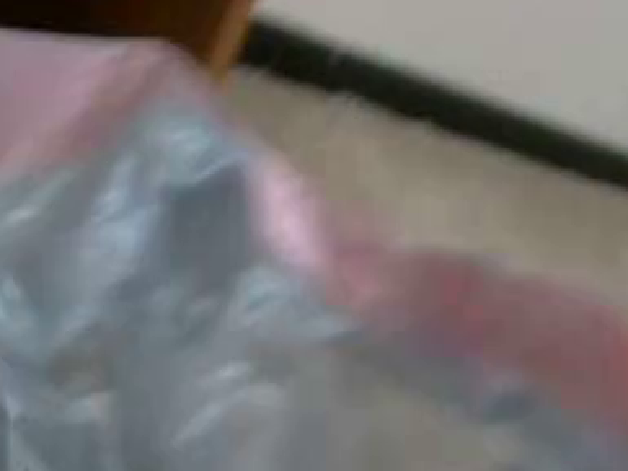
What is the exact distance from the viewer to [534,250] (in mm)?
1115

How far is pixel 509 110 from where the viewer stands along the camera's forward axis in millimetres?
1180

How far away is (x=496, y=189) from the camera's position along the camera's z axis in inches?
45.10

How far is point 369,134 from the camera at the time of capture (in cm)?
102.6

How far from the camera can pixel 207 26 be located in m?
0.46

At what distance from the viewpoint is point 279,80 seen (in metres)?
0.99

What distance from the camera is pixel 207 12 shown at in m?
0.46

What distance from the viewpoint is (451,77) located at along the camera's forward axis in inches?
43.15

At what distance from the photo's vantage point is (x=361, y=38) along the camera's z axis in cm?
99.9
